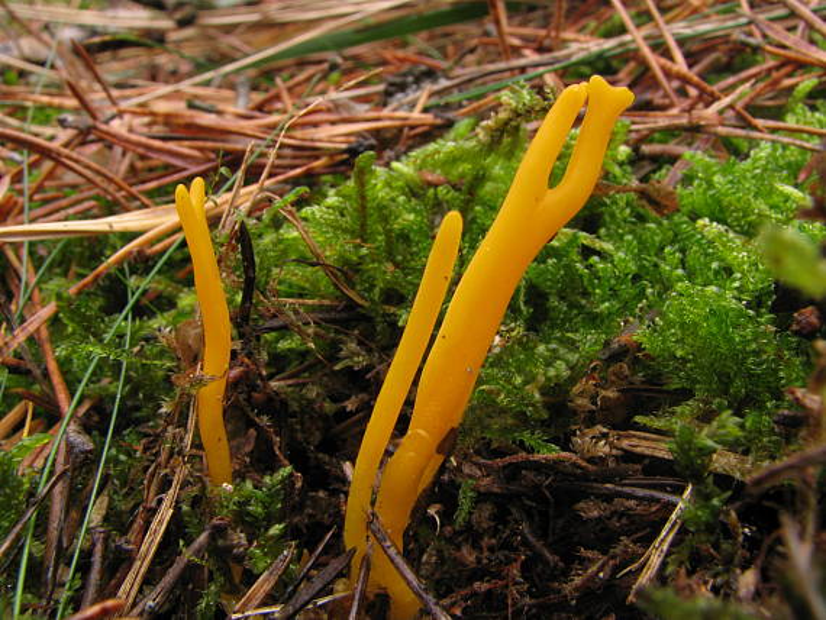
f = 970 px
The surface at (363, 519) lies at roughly 111mm from the camera.
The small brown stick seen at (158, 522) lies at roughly 120mm from the camera.
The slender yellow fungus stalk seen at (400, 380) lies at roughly 104mm from the camera.
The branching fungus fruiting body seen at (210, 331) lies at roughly 110mm from the camera.
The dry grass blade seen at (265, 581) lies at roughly 113mm from the camera.
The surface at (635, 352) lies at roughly 126mm from the camera.
